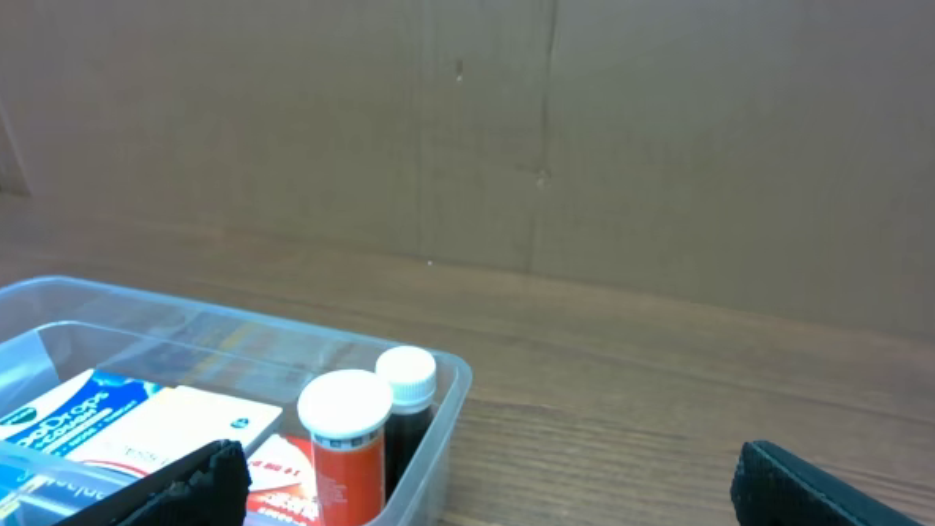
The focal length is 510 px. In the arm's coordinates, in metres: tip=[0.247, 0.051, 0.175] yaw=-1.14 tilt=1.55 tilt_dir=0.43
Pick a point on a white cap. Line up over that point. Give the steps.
White cap: pixel (405, 364)
Where the gripper would land: below the picture
Error right in the picture ≈ -0.035 m
Error up in the picture ≈ 0.141 m
Picture right, in the arm's axes = (cos(yaw), sin(yaw)) = (cos(-1.14), sin(-1.14)) = (0.418, -0.909)
Picture up, in the arm's axes = (-sin(yaw), cos(yaw)) = (0.909, 0.418)
Move = error right × picture right + error up × picture up = -0.035 × (0.418, -0.909) + 0.141 × (0.909, 0.418) = (0.114, 0.091) m
New position = tip + move = (0.247, 0.051) + (0.114, 0.091) = (0.361, 0.142) m
Length of the move = √(0.114² + 0.091²) = 0.146 m
Lined up before moving (within 0.02 m)? 0.146 ≥ 0.02, so no
